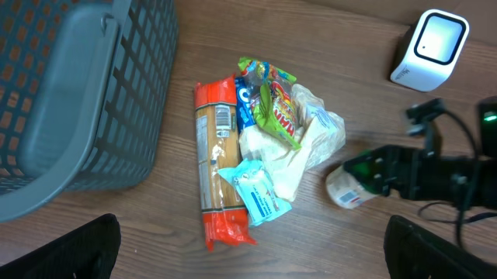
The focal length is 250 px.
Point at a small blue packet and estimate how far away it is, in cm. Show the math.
Location: (247, 177)
Endpoints: (239, 164), (272, 219)
Apparent span = sqrt((272 - 239)**2 + (219 - 164)**2) = 64 px
Physical span ~ 10.3 cm
Depth = focal length * physical span / apparent span = 250 * 10.3 / 64 = 40.2 cm
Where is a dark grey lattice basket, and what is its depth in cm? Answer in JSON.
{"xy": [88, 143], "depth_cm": 21.5}
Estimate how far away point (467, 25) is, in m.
0.45
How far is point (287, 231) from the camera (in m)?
0.44
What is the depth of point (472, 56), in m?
0.54
